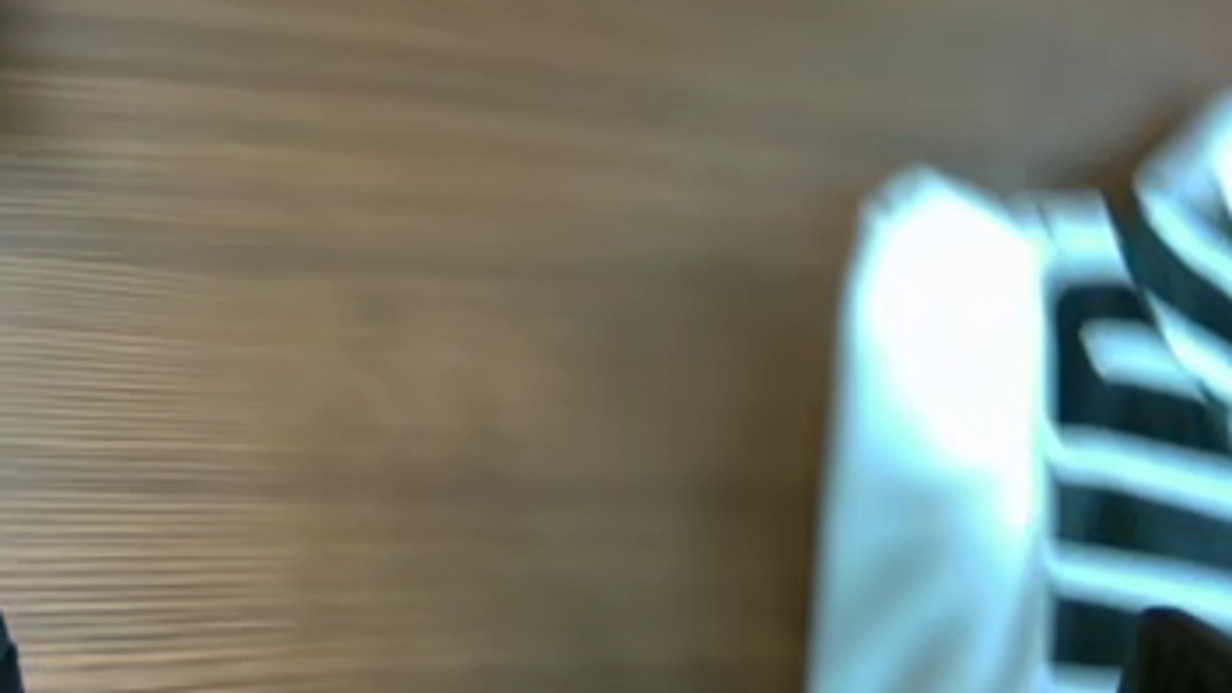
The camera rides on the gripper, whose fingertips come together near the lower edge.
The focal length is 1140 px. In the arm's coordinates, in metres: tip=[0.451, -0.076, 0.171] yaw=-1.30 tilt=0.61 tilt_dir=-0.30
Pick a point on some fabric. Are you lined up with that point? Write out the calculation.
Fabric: at (1142, 428)
Where the gripper would land, going straight down: (299, 437)
Error right in the image ≈ 0.216 m
Error up in the image ≈ 0.001 m
Image right, in the arm's axes = (cos(yaw), sin(yaw)) = (cos(-1.30), sin(-1.30)) = (0.267, -0.964)
Image up, in the arm's axes = (-sin(yaw), cos(yaw)) = (0.964, 0.267)
Move = error right × image right + error up × image up = 0.216 × (0.267, -0.964) + 0.001 × (0.964, 0.267) = (0.059, -0.208) m
New position = tip + move = (0.451, -0.076) + (0.059, -0.208) = (0.510, -0.284) m
Distance to move = √(0.059² + (-0.208)²) = 0.216 m
Lined up (within 0.02 m)? 0.216 ≥ 0.02, so no
